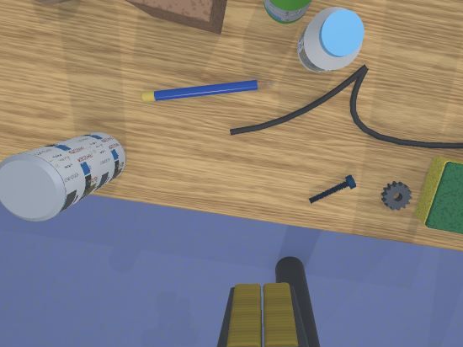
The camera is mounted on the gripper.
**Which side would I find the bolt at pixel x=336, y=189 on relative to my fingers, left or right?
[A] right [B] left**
A

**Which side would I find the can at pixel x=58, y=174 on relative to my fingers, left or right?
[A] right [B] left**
B

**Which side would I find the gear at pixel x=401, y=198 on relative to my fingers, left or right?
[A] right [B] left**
A

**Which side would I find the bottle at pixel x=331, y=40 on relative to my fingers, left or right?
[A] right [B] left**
A

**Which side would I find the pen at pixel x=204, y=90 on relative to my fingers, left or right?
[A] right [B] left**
B

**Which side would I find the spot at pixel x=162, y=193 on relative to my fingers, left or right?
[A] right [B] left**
B

